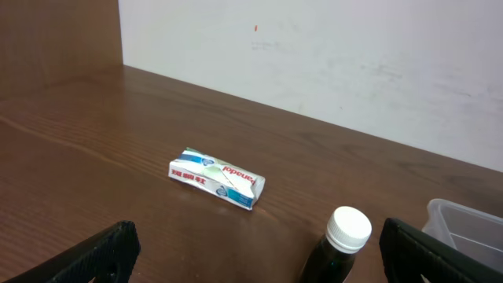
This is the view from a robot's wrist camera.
**Would you say the white Panadol packet is closer to the viewer than the white cap at (347, 229), or farther from the viewer? Return JSON.**
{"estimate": "farther"}

**Going by the image alone, is the white cap at (347, 229) on the right or the left of the white Panadol packet? Return JSON.**
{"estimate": "right"}

**Hey, quick question: would the white Panadol packet be narrow enough for the gripper if the fingers open to 0.03 metres? Return JSON.**
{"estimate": false}

